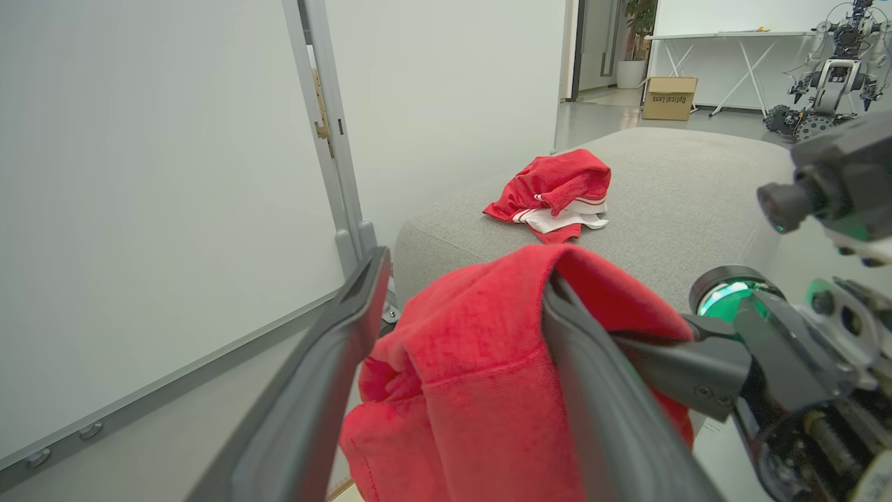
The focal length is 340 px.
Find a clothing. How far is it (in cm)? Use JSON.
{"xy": [552, 199], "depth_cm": 48.0}
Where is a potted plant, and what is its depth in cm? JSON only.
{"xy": [642, 21], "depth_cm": 428.3}
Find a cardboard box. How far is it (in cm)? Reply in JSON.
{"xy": [670, 89], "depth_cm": 285.4}
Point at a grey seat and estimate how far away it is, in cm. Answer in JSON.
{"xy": [688, 227], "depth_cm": 51.8}
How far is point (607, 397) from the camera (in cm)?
6.3
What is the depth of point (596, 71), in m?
4.540
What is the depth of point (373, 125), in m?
0.838
